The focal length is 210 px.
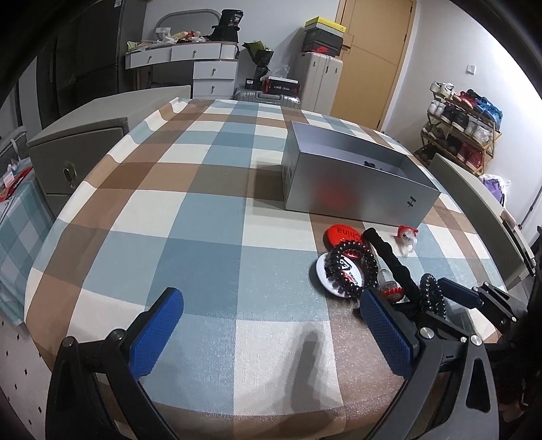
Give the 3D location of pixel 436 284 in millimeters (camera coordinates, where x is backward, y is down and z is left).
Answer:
(-139, 47, -148)

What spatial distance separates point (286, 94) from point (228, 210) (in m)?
1.413

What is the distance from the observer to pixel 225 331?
4.59 inches

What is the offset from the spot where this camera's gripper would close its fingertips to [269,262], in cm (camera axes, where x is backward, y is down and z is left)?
(-2.8, -1.1, 0.1)

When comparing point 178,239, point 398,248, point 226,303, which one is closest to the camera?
point 226,303

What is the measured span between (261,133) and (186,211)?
23.9cm

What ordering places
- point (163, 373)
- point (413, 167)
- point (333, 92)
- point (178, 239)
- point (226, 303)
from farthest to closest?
point (333, 92), point (413, 167), point (178, 239), point (226, 303), point (163, 373)

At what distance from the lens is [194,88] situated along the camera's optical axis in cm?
128.2

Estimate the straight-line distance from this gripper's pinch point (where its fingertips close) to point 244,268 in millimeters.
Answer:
30

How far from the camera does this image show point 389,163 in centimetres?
25.9

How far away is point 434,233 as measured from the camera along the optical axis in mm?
232

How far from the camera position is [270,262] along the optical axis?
159mm

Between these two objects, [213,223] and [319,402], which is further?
[213,223]

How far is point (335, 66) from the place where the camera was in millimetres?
1199

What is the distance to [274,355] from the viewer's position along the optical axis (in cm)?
11.0

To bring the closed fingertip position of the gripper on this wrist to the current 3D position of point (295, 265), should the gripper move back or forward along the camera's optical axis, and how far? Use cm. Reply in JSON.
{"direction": "forward", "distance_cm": 3.1}

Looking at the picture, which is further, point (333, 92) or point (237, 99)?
point (333, 92)

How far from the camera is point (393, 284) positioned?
0.446 ft

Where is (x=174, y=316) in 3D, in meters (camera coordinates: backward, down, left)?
(-0.094, 0.044, 0.050)

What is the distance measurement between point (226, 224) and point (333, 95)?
1748 mm

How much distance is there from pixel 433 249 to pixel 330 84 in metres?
1.663

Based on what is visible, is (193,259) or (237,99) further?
(237,99)

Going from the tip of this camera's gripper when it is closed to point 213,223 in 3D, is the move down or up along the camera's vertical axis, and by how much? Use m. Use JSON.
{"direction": "up", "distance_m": 0.042}

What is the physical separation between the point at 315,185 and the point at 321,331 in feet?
0.406

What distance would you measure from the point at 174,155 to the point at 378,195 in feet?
0.852

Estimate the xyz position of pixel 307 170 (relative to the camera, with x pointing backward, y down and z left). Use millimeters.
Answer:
(-173, -52, -31)

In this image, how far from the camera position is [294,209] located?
8.03 inches
